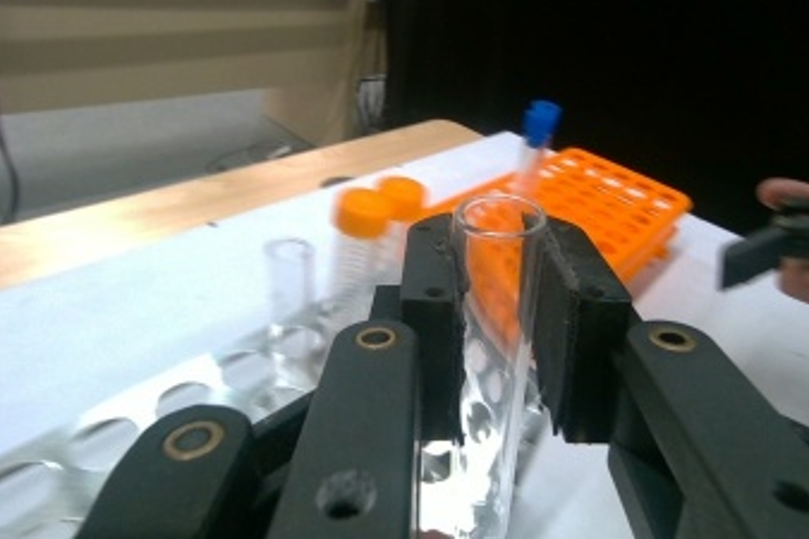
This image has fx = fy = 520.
- If a push sent the orange cap at (x=362, y=216) sliding away from the blue cap at (x=542, y=118), which direction would it head from the camera's viewpoint, right or left?
= left
- Sliding the orange cap at (x=362, y=216) toward the blue cap at (x=542, y=118)? Push it left or right, as the camera sees it?
= right
- Flicking between left and right images of a stereo camera here, which would appear to jump less: the orange cap at (x=362, y=216) or the blue cap at (x=542, y=118)?
= the blue cap
- Sorting by position in the frame with the lowest in the image listed first, which of the orange cap at (x=362, y=216) or the blue cap at (x=542, y=118) comes first?
= the orange cap
- If the orange cap at (x=362, y=216) gets picked up only if it is not closer to the camera than the blue cap at (x=542, y=118), does the orange cap at (x=362, y=216) get picked up?
= no
